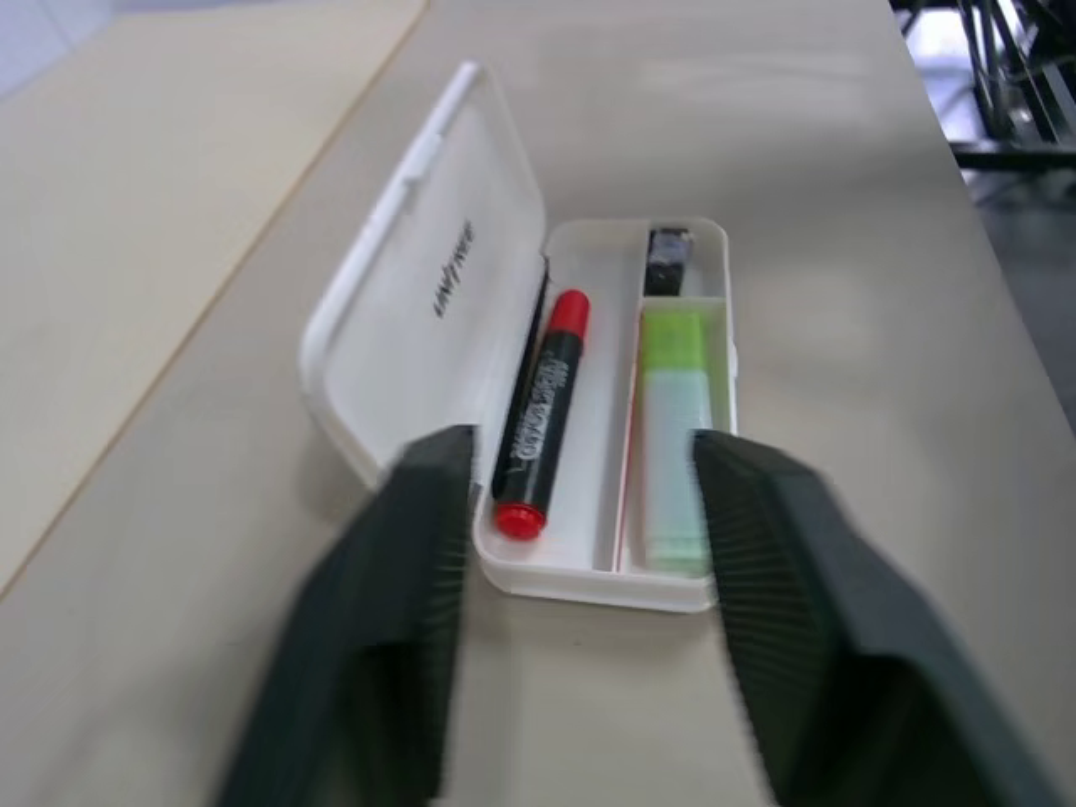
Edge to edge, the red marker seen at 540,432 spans 15 mm.
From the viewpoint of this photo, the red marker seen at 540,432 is 232 mm away.
